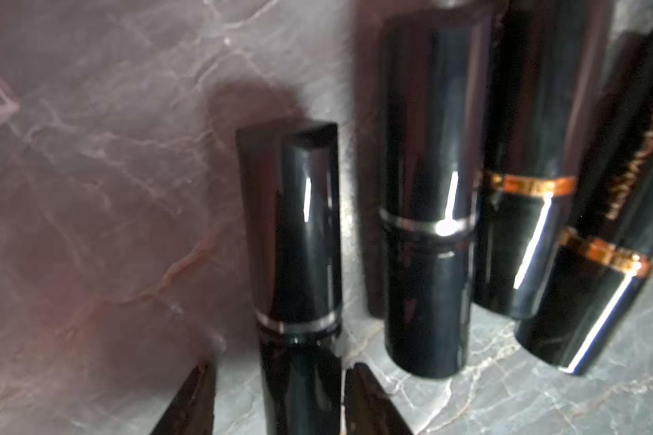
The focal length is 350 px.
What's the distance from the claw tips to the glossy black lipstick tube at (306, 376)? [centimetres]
Around 2.4 cm
